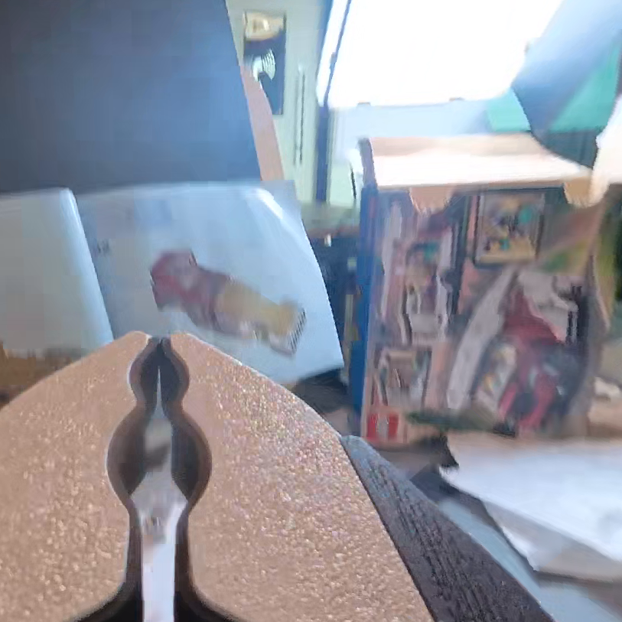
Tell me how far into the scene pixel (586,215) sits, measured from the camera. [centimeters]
around 63.0 cm
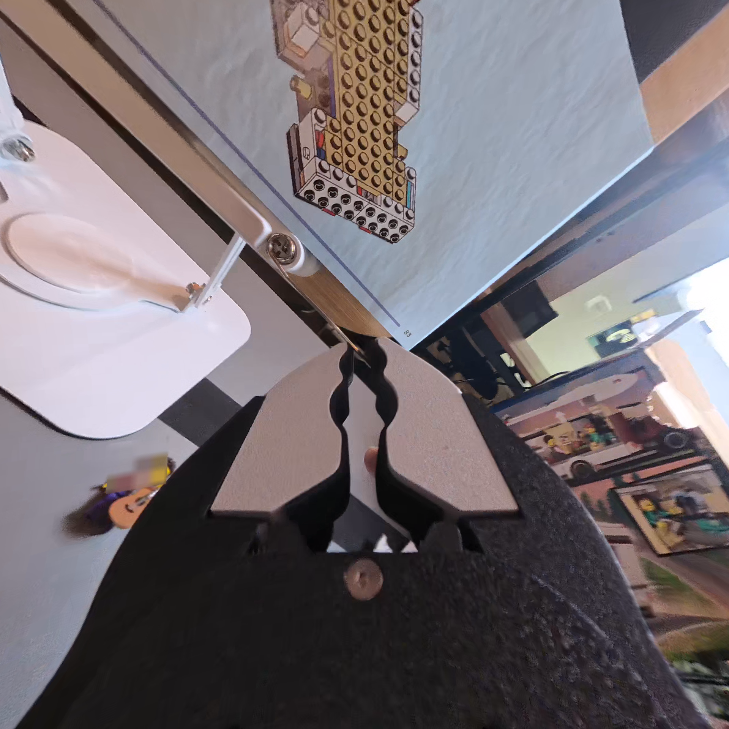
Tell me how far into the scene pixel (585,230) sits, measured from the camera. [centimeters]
around 200.4 cm
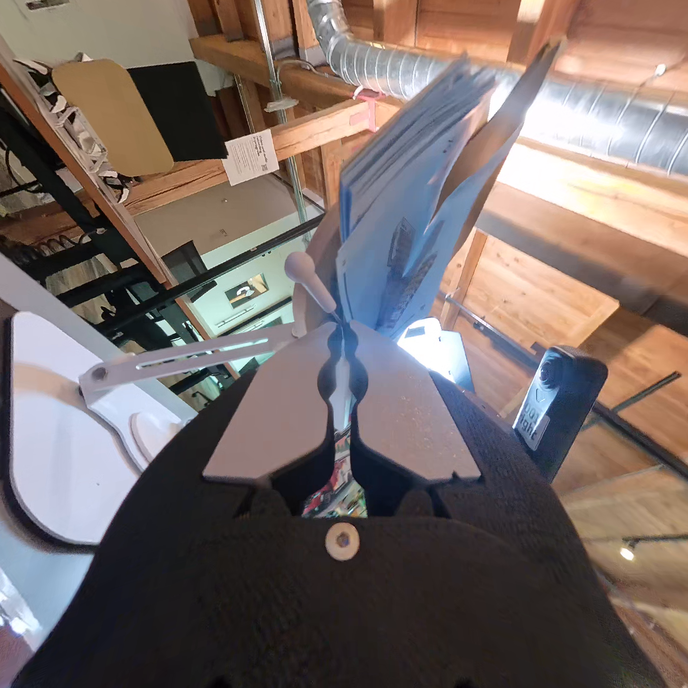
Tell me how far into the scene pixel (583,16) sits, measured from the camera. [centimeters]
around 167.8 cm
